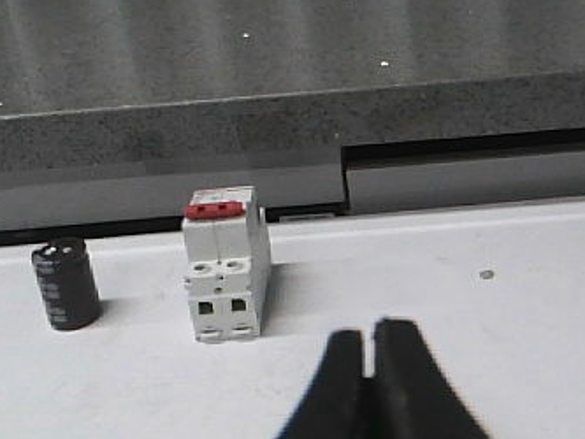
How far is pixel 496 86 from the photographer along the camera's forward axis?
536mm

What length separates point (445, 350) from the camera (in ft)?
1.477

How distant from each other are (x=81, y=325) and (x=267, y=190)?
15.3cm

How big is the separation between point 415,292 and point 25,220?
0.283 m

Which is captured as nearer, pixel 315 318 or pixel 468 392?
pixel 468 392

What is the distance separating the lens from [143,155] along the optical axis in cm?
57.7

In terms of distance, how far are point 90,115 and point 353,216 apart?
187 millimetres

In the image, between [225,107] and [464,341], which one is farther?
[225,107]

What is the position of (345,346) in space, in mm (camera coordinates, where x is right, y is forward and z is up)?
(7, 108, -16)

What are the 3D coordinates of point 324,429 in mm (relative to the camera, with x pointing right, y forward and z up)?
(3, 87, -21)

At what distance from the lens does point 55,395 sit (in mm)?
463

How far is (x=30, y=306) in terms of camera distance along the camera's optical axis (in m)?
0.550

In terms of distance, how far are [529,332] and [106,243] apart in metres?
0.301

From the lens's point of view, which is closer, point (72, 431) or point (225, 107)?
point (72, 431)

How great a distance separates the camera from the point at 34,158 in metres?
0.581

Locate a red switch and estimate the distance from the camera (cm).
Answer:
[227, 267], 47.0 cm

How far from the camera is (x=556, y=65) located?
54.1 cm

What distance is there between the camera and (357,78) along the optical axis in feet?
1.858

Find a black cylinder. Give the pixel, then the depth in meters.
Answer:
(65, 283), 0.505 meters
